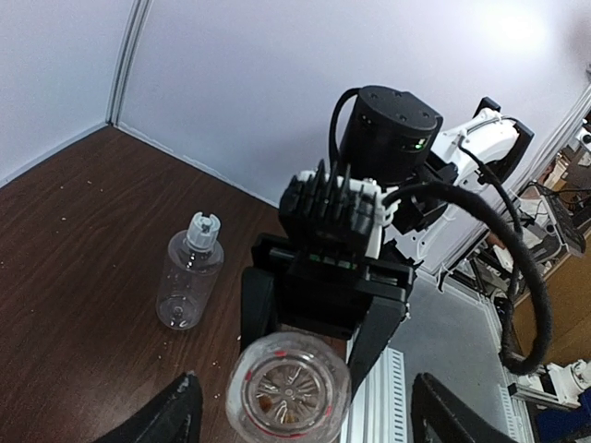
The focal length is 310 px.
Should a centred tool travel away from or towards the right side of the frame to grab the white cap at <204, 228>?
Away from
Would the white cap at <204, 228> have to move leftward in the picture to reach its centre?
No
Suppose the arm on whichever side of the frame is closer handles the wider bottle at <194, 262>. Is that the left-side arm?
Yes
